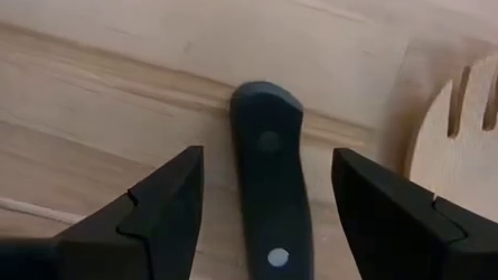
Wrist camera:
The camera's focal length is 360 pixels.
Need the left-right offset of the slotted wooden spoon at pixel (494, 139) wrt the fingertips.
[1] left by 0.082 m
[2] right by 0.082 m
[2] right by 0.082 m

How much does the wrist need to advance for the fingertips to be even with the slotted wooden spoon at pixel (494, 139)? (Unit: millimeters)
19 mm.

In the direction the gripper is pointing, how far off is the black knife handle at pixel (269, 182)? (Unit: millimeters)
5 mm.

